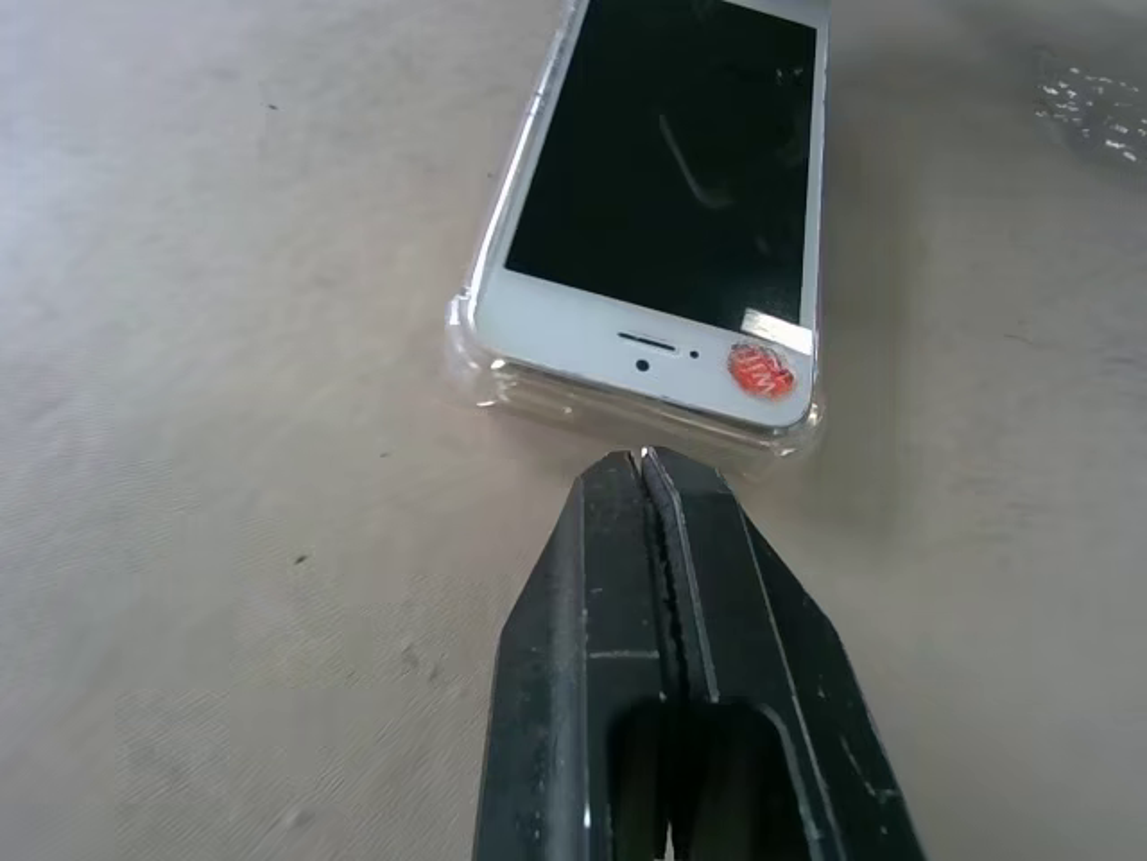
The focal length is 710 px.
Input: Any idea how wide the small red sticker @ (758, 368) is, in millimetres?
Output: 12 millimetres.
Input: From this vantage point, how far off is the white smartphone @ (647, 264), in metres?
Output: 0.131 metres.
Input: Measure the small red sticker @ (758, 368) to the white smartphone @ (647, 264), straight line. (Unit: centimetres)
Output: 2.8 centimetres.
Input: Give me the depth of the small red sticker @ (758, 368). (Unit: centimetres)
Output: 12.2 centimetres.
